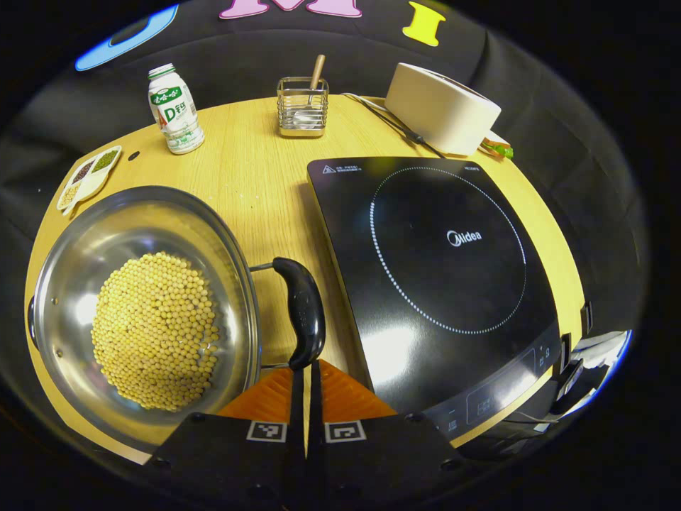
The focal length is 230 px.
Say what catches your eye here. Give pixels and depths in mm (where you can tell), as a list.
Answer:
- wire holder [301, 106]
- wooden table [257, 177]: 269 mm
- small bottle [174, 111]: 193 mm
- white toaster [443, 106]
- small divided dish [86, 177]
- steel pot [66, 283]

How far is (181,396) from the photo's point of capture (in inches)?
5.09

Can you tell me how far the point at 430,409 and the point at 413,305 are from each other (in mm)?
99

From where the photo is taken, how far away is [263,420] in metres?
0.065

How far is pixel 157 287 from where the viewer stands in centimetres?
17.5

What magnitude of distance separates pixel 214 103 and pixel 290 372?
64.4 centimetres

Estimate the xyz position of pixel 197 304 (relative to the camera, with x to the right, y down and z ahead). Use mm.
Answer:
(-132, 53, 177)

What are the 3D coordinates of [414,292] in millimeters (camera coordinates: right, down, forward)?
(59, 32, 169)

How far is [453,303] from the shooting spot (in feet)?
0.557

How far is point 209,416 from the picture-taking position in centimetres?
5.5

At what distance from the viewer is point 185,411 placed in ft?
0.396

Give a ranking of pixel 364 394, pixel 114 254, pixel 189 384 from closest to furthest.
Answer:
pixel 364 394 < pixel 189 384 < pixel 114 254

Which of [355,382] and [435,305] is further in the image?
[435,305]

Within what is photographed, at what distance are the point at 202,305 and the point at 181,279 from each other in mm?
39

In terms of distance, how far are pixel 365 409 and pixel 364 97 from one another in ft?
2.124

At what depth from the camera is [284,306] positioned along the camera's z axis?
194mm

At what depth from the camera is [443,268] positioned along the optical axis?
0.598 feet

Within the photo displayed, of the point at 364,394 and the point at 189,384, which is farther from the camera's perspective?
the point at 189,384
